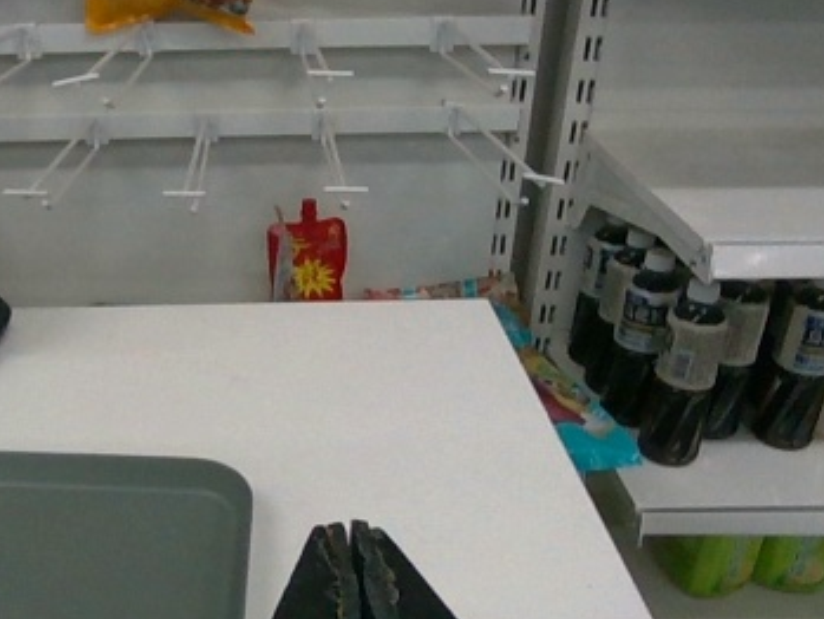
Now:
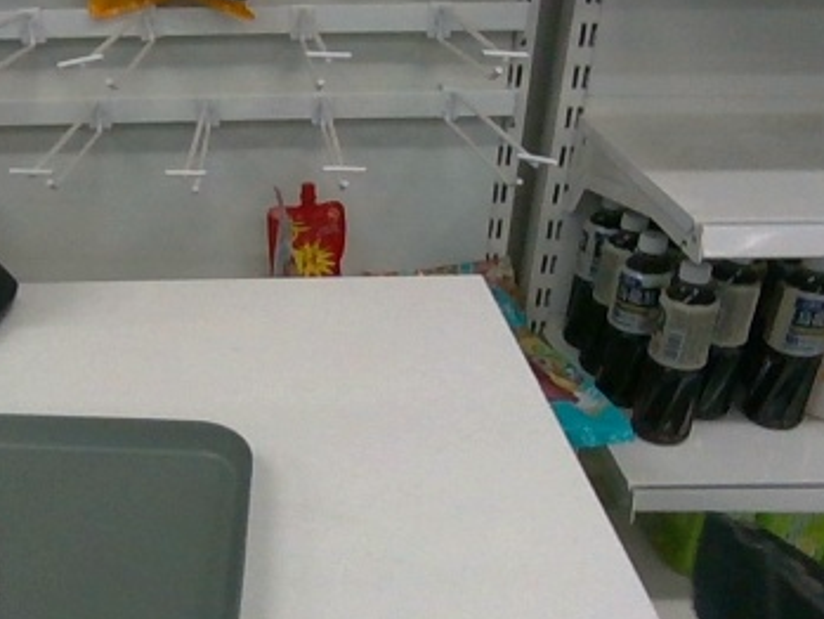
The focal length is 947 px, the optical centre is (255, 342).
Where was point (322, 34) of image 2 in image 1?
[322, 48]
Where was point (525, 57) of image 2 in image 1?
[529, 73]
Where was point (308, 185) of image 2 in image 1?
[308, 201]
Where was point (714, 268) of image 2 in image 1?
[723, 287]
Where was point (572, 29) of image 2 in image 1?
[576, 43]
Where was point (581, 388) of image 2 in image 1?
[588, 409]
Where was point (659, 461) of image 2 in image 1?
[667, 483]
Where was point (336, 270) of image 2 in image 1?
[337, 287]
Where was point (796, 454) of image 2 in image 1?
[807, 475]
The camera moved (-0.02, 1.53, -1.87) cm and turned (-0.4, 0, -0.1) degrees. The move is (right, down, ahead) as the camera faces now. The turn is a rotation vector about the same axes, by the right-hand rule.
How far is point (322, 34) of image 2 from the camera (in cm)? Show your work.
Match in image 1: (322, 48)
Lens distortion: small
Without the rotation = (322, 48) rotated by (0.4, 0, 0.1) degrees = (323, 41)
Shift in y = 41 - 34 = 7 px, too small to triangulate
Depth ~ 107.5 cm
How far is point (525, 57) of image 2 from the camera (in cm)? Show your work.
Match in image 1: (529, 73)
Lens distortion: small
Without the rotation = (529, 73) rotated by (0.4, 0, 0.1) degrees = (530, 66)
Shift in y = 66 - 57 = 9 px, too small to triangulate
Depth ~ 109.8 cm
